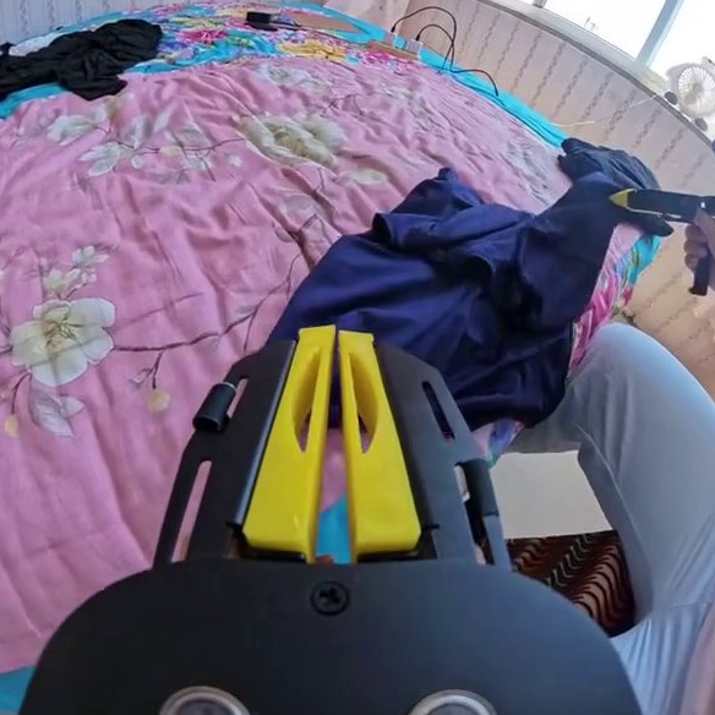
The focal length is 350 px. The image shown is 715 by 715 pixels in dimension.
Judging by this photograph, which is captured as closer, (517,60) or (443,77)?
(443,77)

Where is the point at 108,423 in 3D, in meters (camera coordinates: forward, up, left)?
(0.202, -0.049, 0.173)

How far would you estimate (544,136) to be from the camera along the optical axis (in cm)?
76.7

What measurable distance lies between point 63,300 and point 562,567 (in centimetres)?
59.9

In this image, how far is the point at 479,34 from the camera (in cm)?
121.7

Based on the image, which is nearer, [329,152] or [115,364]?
[115,364]

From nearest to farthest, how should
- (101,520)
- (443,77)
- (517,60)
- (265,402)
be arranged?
(265,402) < (101,520) < (443,77) < (517,60)

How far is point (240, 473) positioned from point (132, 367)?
209mm

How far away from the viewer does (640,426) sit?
0.334 meters

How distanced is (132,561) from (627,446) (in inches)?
19.60

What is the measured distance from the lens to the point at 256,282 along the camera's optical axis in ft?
0.957

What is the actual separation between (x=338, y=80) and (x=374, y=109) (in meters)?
0.149

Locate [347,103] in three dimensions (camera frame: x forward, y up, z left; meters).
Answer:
(0.526, 0.462, 0.015)

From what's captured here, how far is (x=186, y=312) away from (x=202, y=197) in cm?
16.1

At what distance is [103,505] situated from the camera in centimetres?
17.9

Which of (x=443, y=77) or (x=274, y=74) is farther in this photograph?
(x=443, y=77)

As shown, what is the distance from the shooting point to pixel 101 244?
0.260 m

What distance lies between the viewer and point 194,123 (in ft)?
1.306

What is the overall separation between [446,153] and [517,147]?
0.282 meters

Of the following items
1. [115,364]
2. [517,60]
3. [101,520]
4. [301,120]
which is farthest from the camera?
[517,60]

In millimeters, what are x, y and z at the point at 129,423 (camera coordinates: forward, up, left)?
(208, -49, 158)

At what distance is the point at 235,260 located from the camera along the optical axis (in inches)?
11.70

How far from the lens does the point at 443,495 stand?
0.071 metres
